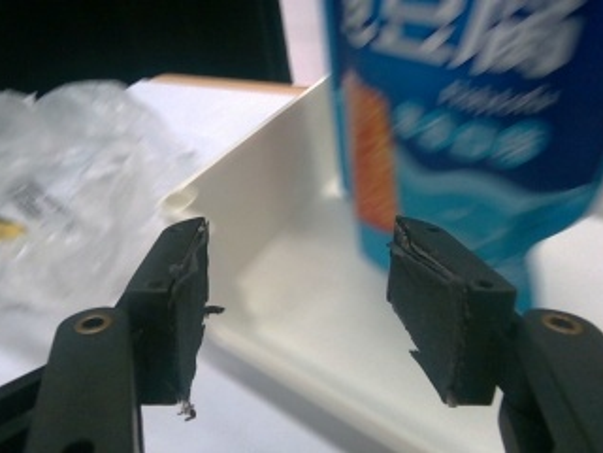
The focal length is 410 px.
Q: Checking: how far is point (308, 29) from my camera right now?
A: 179.9 cm.
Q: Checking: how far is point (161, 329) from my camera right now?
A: 7.0 cm.
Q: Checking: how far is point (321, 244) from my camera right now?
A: 27.8 cm.
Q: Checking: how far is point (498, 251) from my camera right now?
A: 18.9 cm.
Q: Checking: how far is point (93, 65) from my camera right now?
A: 130.8 cm.
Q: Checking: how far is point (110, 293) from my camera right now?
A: 27.2 cm.
